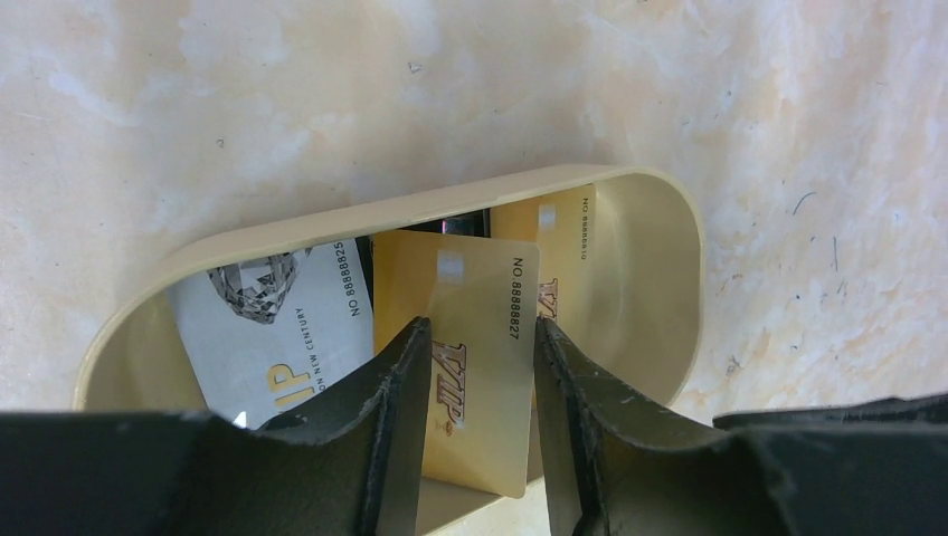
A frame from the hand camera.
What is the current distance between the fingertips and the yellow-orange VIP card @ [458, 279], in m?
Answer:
0.018 metres in a straight line.
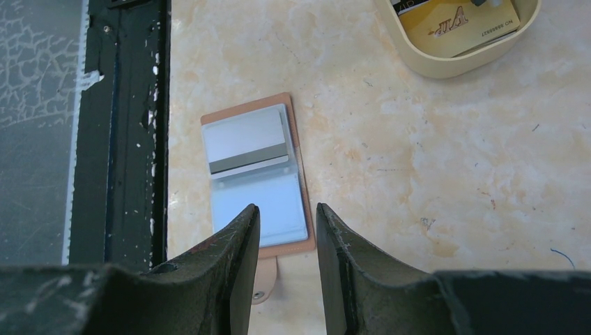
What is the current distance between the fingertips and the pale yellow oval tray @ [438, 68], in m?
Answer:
0.189 metres in a straight line.
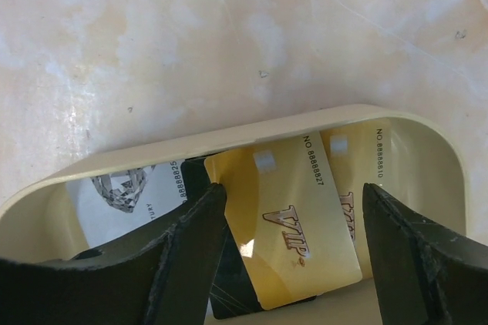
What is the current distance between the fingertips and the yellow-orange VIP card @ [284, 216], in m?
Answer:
0.013 metres in a straight line.
